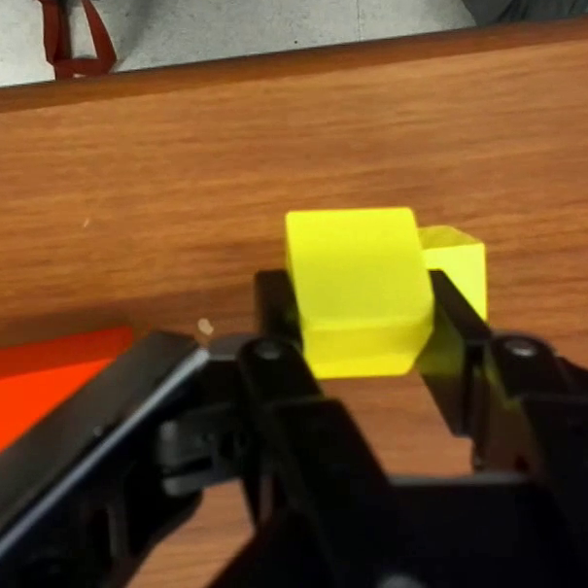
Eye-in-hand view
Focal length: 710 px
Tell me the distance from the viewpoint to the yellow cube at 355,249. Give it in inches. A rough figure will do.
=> approximately 6 in
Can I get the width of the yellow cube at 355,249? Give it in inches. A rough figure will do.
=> approximately 1 in
